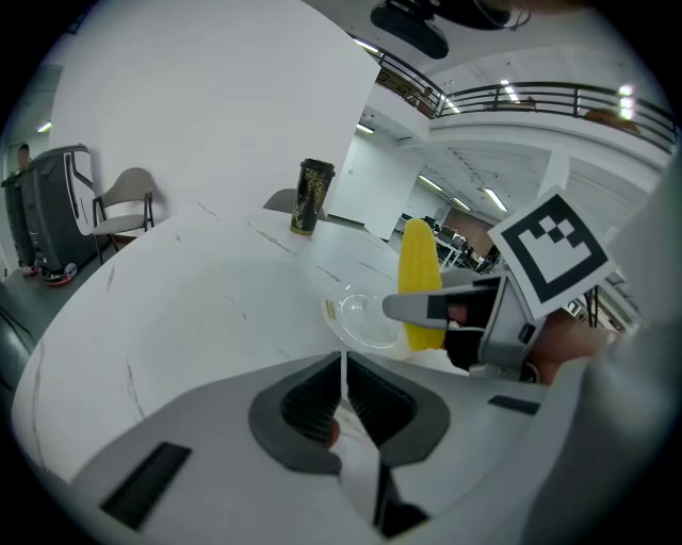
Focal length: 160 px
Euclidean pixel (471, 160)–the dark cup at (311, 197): 14.0 feet.
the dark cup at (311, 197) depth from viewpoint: 1.2 feet.
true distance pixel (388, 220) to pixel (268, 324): 15.5 feet.
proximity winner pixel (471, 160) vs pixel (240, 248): Pixel (240, 248).
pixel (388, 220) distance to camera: 14.4 feet.
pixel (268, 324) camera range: 0.5 feet.
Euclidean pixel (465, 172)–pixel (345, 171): 9.5 feet.
